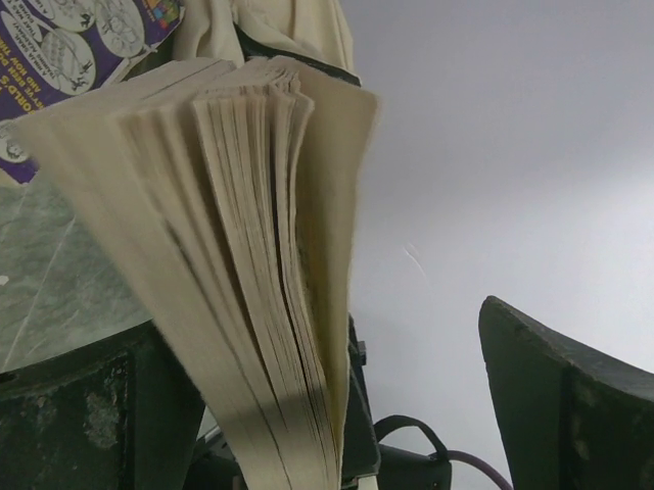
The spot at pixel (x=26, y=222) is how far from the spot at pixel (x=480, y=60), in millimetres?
676
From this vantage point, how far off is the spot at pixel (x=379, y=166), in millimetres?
765
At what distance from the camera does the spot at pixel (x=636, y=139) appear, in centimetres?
64.2
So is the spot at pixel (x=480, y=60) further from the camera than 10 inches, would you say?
Yes
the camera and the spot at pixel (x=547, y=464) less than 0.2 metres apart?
Yes
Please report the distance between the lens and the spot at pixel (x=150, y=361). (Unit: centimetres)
10.2
